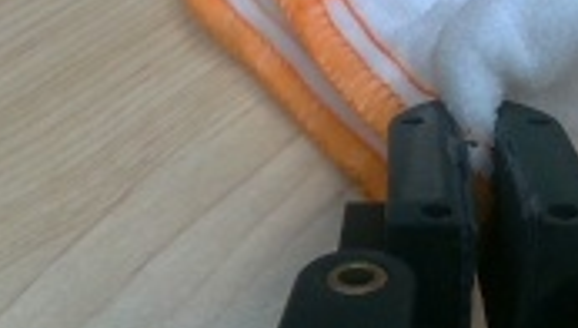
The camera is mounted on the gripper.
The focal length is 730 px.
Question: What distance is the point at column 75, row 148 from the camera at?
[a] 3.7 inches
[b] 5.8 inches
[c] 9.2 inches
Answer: [b] 5.8 inches

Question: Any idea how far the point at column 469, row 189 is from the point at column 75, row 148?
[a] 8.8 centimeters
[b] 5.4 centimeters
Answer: [a] 8.8 centimeters

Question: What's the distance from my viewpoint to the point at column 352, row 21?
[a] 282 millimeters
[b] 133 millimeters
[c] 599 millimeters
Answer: [b] 133 millimeters

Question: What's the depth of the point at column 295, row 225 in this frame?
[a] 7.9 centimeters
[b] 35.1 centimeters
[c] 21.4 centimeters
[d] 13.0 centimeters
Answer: [d] 13.0 centimeters

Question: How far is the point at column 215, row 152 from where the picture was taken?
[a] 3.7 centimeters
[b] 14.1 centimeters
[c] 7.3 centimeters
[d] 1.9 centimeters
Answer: [b] 14.1 centimeters

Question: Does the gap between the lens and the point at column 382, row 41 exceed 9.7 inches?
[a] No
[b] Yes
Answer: [a] No

